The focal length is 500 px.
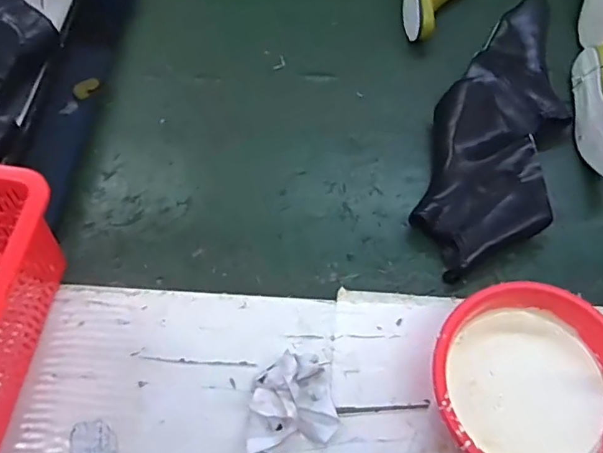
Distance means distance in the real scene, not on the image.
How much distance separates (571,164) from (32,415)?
28.84 inches

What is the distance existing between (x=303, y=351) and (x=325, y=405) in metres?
0.07

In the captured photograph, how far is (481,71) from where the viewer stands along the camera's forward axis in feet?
2.34

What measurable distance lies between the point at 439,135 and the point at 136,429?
52.6cm

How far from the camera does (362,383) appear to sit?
520mm

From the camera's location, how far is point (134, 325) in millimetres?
561

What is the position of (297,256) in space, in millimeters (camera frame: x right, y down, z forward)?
(-4, 40, 640)

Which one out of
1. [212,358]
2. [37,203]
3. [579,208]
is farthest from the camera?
[579,208]

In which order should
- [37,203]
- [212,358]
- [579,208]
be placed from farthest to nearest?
[579,208] > [212,358] > [37,203]

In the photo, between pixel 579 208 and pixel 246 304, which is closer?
pixel 246 304

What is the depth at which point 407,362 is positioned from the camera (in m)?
0.53

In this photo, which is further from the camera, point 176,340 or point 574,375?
point 176,340

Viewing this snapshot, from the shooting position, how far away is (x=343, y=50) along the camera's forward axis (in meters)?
0.81

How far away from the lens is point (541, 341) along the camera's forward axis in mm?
502

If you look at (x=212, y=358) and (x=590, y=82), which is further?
(x=590, y=82)

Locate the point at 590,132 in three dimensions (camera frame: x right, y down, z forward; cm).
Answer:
(39.6, -12.8, 66.6)

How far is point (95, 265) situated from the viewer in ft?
2.08

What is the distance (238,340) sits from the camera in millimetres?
549

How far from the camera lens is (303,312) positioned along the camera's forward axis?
55.7 cm

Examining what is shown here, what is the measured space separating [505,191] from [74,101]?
92.1 centimetres

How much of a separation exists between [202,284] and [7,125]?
332 millimetres

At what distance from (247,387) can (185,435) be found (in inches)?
3.04

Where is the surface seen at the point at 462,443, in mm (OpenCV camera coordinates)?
(144, 194, 427)
